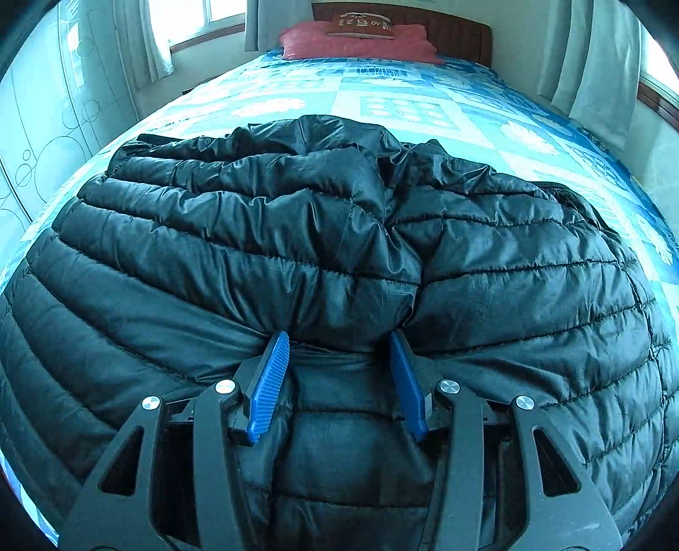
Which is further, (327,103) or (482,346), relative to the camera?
(327,103)

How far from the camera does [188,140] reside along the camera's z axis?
16.3cm

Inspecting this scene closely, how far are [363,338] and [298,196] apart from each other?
0.075m

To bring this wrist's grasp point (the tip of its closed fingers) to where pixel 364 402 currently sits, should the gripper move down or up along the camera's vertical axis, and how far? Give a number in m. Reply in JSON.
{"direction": "down", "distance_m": 0.021}

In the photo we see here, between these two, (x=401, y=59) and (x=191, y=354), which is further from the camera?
(x=401, y=59)

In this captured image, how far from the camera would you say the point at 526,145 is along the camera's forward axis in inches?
12.97

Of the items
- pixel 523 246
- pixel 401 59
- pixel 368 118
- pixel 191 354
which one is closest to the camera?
pixel 191 354

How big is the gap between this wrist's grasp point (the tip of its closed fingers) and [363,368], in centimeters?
1.8

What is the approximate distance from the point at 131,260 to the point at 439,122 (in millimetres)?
428

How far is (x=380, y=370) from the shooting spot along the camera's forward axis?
0.115 meters

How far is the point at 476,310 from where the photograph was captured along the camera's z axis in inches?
4.43

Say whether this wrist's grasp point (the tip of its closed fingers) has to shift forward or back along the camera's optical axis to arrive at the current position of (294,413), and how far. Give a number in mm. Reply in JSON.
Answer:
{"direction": "back", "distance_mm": 28}

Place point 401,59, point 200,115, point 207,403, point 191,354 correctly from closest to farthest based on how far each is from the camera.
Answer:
point 207,403
point 191,354
point 200,115
point 401,59

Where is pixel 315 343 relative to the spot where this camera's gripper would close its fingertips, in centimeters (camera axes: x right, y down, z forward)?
(-1.3, -0.3, -1.0)

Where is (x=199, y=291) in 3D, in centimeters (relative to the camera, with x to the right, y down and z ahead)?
(-6.9, 0.9, 11.4)

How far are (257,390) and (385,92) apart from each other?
1.875 ft

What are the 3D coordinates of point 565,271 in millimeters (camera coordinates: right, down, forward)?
(139, -1, 117)

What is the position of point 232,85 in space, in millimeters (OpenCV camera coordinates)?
(-334, -574, 596)

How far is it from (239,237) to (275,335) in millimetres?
50

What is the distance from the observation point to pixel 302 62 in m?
0.846

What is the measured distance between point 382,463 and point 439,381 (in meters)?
0.046

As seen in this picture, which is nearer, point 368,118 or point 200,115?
point 368,118

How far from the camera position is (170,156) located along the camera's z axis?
15.8cm

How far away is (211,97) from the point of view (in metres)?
0.515

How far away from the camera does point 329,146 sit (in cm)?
14.5

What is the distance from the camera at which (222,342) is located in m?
0.109

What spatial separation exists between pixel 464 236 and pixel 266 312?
107mm
